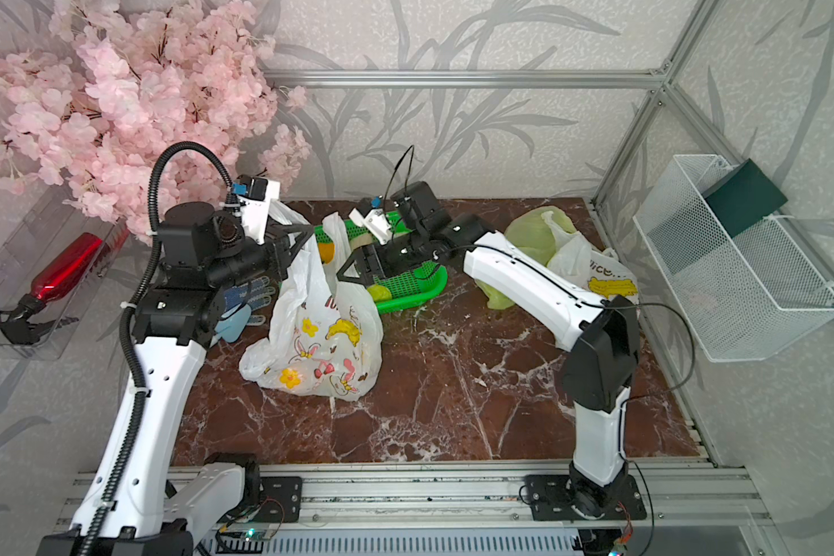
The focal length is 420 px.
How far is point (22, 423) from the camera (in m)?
0.669
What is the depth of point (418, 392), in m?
0.878
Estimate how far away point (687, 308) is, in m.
0.769
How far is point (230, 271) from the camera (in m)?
0.555
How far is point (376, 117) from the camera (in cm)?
106.7
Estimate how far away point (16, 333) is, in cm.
59.2
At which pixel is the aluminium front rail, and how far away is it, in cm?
(681, 498), 76.4 cm
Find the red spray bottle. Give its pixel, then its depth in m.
(22, 326), 0.597 m
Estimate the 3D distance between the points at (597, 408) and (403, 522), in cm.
42.8
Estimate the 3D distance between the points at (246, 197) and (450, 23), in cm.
61.6
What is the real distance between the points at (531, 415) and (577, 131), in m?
0.722
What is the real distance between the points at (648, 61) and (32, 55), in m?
1.164
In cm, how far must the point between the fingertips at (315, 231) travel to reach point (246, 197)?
13.5
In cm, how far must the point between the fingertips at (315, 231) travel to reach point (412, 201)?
16.1
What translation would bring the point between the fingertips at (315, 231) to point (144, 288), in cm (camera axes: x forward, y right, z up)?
-16.2, -18.0, -7.1
